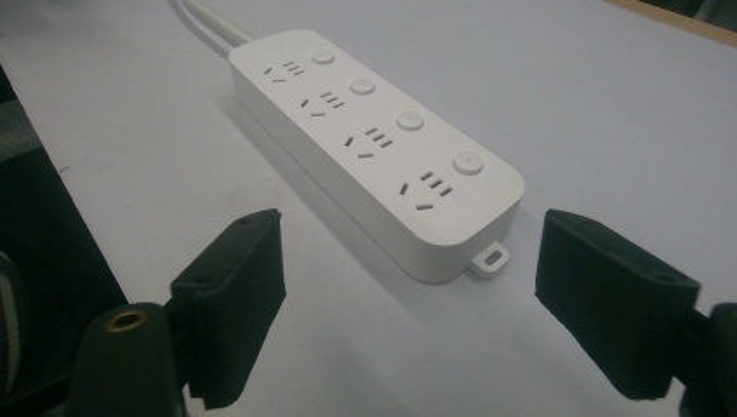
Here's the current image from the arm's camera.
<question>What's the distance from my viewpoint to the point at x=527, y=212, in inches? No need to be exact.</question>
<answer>8 in</answer>
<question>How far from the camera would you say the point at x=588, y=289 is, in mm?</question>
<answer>83 mm</answer>
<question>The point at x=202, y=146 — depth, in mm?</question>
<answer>233 mm</answer>
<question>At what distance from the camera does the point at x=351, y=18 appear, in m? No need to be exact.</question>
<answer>0.35 m</answer>
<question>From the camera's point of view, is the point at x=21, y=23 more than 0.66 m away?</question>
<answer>no</answer>
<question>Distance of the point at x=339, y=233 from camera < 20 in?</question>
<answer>yes</answer>
